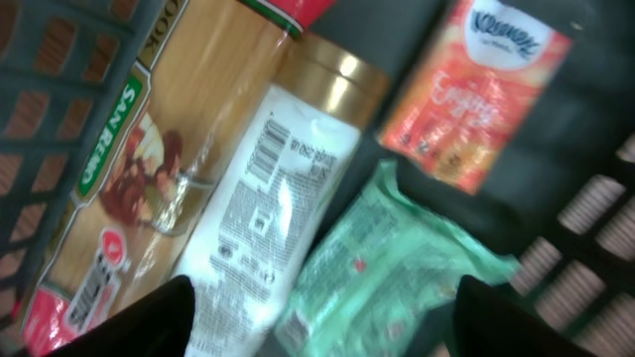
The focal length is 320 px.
From where this photo was taken, how far away is the spot at column 421, row 236?
(A) 294 mm (B) 151 mm (C) 77 mm (D) 40 mm
(B) 151 mm
Is the spot at column 456, row 208 more distant from the camera than 100 mm?
(A) Yes (B) No
(A) Yes
depth of the spot at column 244, row 88
(A) 68 mm (B) 141 mm
(B) 141 mm
From this vantage point, how far off is the spot at column 42, row 149?
(A) 592 mm (B) 171 mm (C) 92 mm (D) 318 mm
(B) 171 mm
Can you measure the spot at column 421, row 236 to the spot at column 598, row 316?
(A) 67 mm (B) 46 mm (C) 31 mm
(A) 67 mm
What's the as-the-crow-flies distance from the spot at column 244, row 88 to the spot at column 42, row 149?
(A) 517 mm (B) 122 mm (C) 251 mm
(B) 122 mm
What's the depth of the spot at column 400, row 113 in this frame?
(A) 140 mm (B) 302 mm
(A) 140 mm
I need the actual distance from the spot at column 456, row 208 to the spot at column 607, row 237, not the on-screen one.
(A) 24 mm (B) 97 mm (C) 61 mm (D) 38 mm
(C) 61 mm
